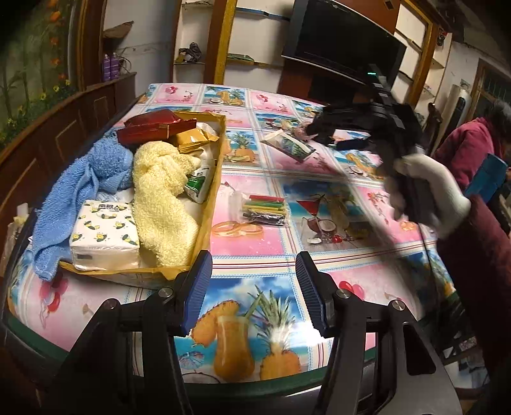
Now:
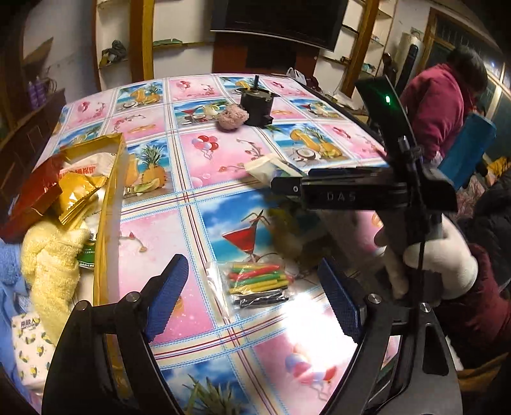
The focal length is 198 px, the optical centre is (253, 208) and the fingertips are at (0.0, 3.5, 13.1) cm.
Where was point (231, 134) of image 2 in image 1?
[303, 143]
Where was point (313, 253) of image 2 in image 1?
[356, 229]
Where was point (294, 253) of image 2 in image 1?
[344, 225]
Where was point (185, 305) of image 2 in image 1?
[264, 234]
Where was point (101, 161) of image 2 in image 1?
[206, 128]
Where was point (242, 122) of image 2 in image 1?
[311, 137]
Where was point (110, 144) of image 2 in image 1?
[212, 121]
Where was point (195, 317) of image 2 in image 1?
[271, 243]
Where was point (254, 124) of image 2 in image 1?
[320, 141]
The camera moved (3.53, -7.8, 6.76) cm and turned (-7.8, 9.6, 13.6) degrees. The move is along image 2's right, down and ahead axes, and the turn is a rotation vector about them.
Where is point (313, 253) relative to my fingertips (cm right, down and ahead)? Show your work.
Same point in image 1: (356, 229)
Lens distortion: large, but it mostly cancels out here
Without the rotation = (356, 229) rotated by (7.8, -9.6, -13.6) degrees = (316, 182)
Disparity in y = 182 - 253 = -71 px
Pixels from centre = 182 - 208 = -26 px
Depth = (focal length · move down - pixels from centre · move ahead) / disparity = (198 · (-7.8) - (-26) · 6.76) / (-71) = (-1544.4 - (-175.76)) / (-71) = -1368.64 / (-71) = 19.3 cm
Right of the camera ≈ 6.2 cm
Down from the camera ≈ 4.6 cm
From the fingertips = (right, down, depth) - fingertips = (6.2, 4.6, 19.3) - (0.0, 3.5, 13.1) = (6.2, 1.1, 6.2) cm
Is that point where the fingertips would close? no
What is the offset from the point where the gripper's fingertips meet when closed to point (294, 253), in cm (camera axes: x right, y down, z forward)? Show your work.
Same point in image 1: (344, 225)
Lens distortion: small
Without the rotation = (344, 225) rotated by (7.8, -9.6, -13.6) degrees = (305, 181)
Disparity in y = 181 - 253 = -72 px
Pixels from centre = 181 - 208 = -27 px
Depth = (focal length · move down - pixels from centre · move ahead) / disparity = (198 · (-7.8) - (-27) · 6.76) / (-72) = (-1544.4 - (-182.52)) / (-72) = -1361.88 / (-72) = 18.9 cm
Right of the camera ≈ 4.1 cm
Down from the camera ≈ 4.4 cm
From the fingertips = (right, down, depth) - fingertips = (4.1, 4.4, 18.9) - (0.0, 3.5, 13.1) = (4.1, 0.9, 5.8) cm
Is that point where the fingertips would close? no
